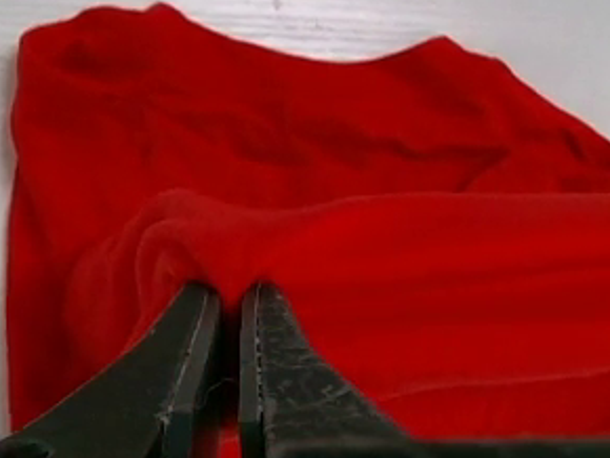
<question>Tell me if the spot at pixel x=68, y=326 is beyond 50cm from the camera. Reply YES or NO.</question>
<answer>NO</answer>
<question>Tell me if the spot at pixel x=200, y=64 is beyond 72cm from the camera. Reply YES or NO.</question>
<answer>NO</answer>
<question>Tell me if the spot at pixel x=240, y=263 is beyond 18cm from the camera. Reply YES or NO.</question>
<answer>NO</answer>
<question>Tell me if the spot at pixel x=89, y=127 is beyond 60cm from the camera. Reply YES or NO.</question>
<answer>NO</answer>
<question>Tell me if the spot at pixel x=385, y=456 is beyond 1.5cm from the camera. Reply YES or NO.</question>
<answer>YES</answer>
